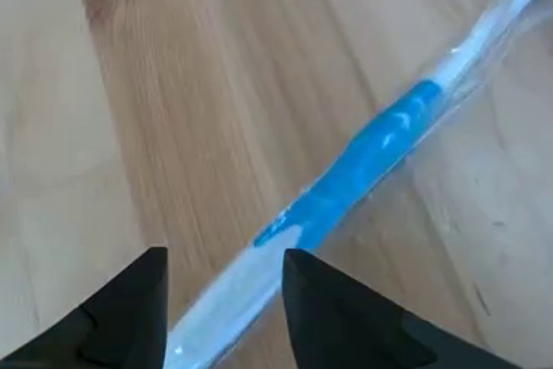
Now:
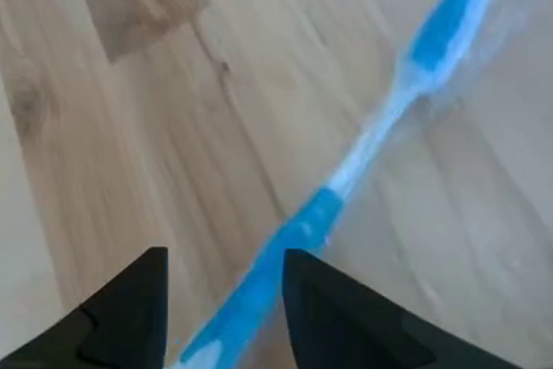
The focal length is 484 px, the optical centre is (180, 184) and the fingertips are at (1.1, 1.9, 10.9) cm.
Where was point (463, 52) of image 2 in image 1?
out of view
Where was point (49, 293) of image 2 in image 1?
[116, 175]
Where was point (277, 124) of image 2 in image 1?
[374, 11]
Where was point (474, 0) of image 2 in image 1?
out of view
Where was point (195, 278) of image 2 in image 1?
[274, 166]
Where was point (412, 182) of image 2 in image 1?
[526, 74]
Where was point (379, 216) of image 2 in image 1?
[485, 107]
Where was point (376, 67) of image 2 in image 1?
out of view
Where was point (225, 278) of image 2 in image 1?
[307, 166]
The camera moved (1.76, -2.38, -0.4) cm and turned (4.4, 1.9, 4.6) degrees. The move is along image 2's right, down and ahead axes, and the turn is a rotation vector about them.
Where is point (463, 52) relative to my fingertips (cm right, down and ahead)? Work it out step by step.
In image 1: out of view, so can't triangulate
Depth by eye ≈ 12.8 cm
Right of the camera = (x − centre x) × depth ÷ focal length = (463 − 180) × 12.8 ÷ 484 = 7.5 cm
Down from the camera = (y − centre y) × depth ÷ focal length = (52 − 184) × 12.8 ÷ 484 = -3.5 cm
From the fingertips = (right, down, depth) − fingertips = (7.5, -3.5, 12.8) − (1.1, 1.9, 10.9) = (6.4, -5.4, 1.9) cm
Is that point where the fingertips would close? no
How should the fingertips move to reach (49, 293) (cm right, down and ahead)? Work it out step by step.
In image 1: (116, 175)
Lens distortion: small
Corrected for the turn = (116, 175) rotated by (-4.4, -1.9, -4.6) degrees = (100, 218)
Shift in y = 218 − 293 = -75 px
Pixels from centre = 218 − 184 = 34 px
Depth = (focal length × move down − pixels from centre × move ahead) ÷ shift = (484 × (-2.38) − 34 × (-0.4)) ÷ (-75) = (-1151.92 − (-13.6)) ÷ (-75) = -1138.32 ÷ (-75) = 15.2 cm
Right of the camera = (x − centre x) × depth ÷ focal length = (49 − 180) × 15.2 ÷ 484 = -4.1 cm
Down from the camera = (y − centre y) × depth ÷ focal length = (293 − 184) × 15.2 ÷ 484 = 3.4 cm
From the fingertips = (right, down, depth) − fingertips = (-4.1, 3.4, 15.2) − (1.1, 1.9, 10.9) = (-5.2, 1.5, 4.3) cm
Is that point where the fingertips would close? no
